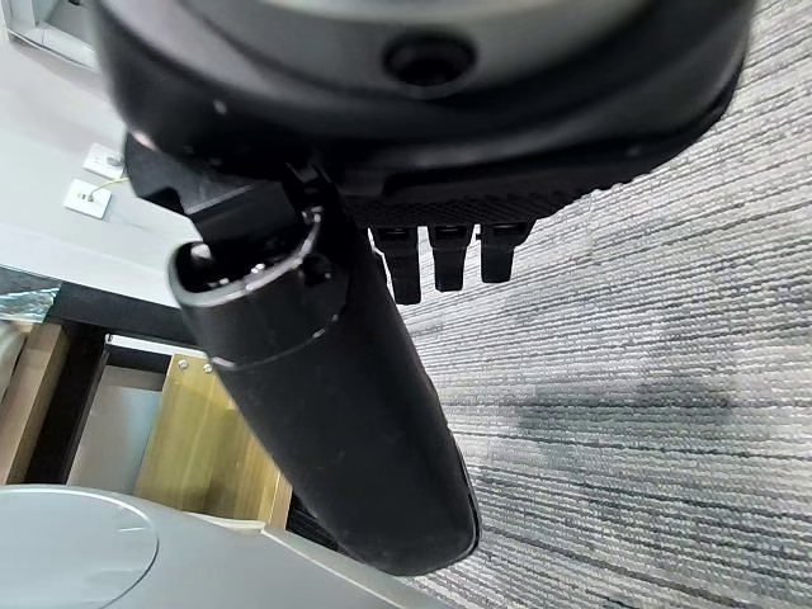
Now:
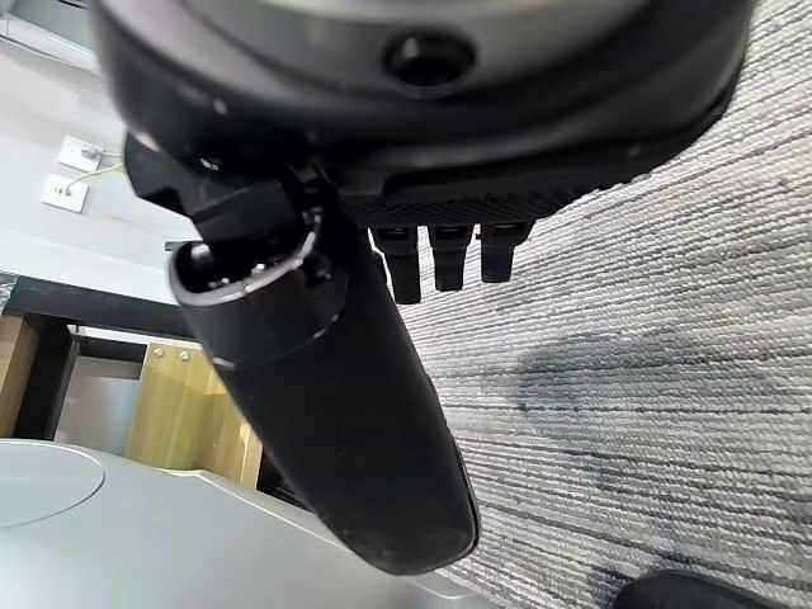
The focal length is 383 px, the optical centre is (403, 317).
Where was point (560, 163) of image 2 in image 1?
on the gripper
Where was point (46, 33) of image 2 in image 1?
[79, 42]
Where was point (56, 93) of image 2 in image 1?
[86, 101]
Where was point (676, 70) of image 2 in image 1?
on the gripper
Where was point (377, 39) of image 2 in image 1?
on the gripper
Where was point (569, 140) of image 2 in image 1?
on the gripper
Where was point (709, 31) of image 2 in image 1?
on the gripper
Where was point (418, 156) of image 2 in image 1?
on the gripper
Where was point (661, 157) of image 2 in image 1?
on the gripper
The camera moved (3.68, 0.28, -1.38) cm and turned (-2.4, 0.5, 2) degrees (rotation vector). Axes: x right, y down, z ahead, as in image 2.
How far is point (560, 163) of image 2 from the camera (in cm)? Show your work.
In image 1: it moves with the camera, so can't triangulate
Estimated depth ≈ 5.3 cm
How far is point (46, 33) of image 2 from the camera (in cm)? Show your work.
In image 1: (79, 42)
Lens distortion: small
Corrected for the turn = (79, 42) rotated by (2.4, -0.5, -2) degrees = (53, 27)
Parallax in x = 53 - 46 = 7 px, too small to triangulate
Estimated depth ≈ 88.2 cm
